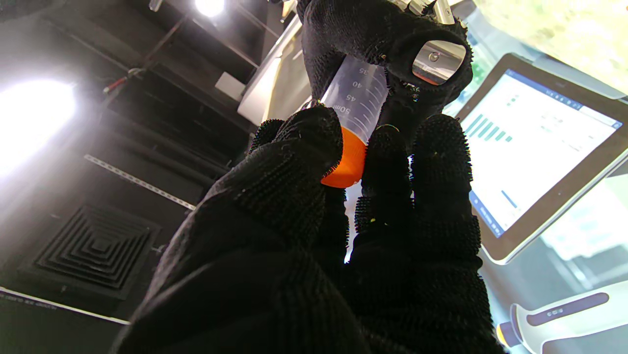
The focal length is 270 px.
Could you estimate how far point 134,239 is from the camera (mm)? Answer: 2099 mm
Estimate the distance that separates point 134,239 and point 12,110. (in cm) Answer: 139 cm
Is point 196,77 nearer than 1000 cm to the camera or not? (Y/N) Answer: Y
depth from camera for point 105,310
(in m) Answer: 1.69 m
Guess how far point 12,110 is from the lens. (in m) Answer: 2.05 m
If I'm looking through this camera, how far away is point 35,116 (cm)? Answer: 219 cm
